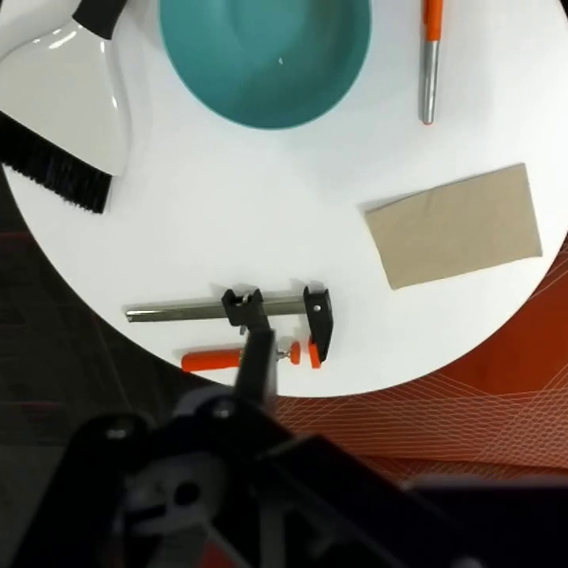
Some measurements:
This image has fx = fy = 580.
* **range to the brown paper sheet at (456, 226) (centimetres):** 61.3
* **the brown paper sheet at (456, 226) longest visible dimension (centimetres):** 16.6
